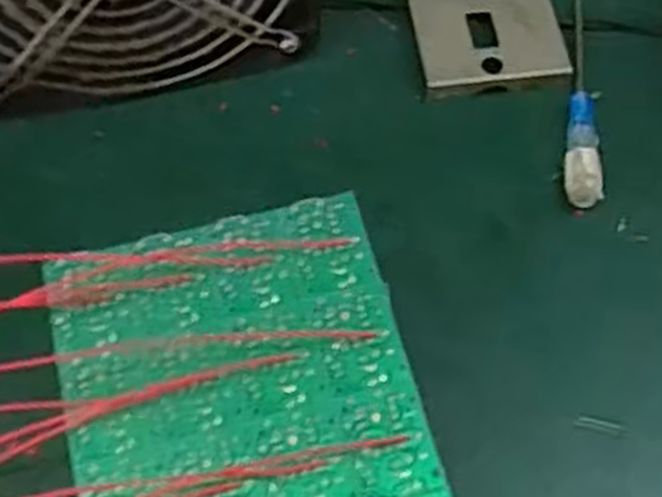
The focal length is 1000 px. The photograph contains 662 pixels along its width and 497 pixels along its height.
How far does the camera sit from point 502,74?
0.427m

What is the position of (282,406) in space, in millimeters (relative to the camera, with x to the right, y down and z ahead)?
(-15, 47, 300)

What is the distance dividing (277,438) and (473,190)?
152 mm

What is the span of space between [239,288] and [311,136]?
0.117 m

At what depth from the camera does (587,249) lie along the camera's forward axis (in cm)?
39.1

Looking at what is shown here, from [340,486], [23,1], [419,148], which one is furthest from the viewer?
[419,148]

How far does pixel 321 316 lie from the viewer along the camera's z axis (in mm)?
315

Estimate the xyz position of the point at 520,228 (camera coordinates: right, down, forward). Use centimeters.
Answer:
(7.6, -0.8, 39.4)

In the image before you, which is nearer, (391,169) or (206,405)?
(206,405)

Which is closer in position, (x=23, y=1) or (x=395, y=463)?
(x=395, y=463)

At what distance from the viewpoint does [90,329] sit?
1.027 ft

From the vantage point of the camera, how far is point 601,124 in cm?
41.8

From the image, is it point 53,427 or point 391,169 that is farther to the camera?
point 391,169

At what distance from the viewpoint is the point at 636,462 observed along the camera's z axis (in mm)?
353

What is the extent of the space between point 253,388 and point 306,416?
0.061 ft

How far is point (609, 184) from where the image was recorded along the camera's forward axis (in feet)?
1.325

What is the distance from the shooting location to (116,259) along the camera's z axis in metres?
0.326

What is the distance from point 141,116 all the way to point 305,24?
79 mm

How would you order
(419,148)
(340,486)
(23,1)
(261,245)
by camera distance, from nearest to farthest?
1. (340,486)
2. (261,245)
3. (23,1)
4. (419,148)

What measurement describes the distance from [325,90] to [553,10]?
0.109 m

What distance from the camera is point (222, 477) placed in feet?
0.948

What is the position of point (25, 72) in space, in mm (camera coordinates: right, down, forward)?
(-120, -69, 401)

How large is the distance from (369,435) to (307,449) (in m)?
0.019
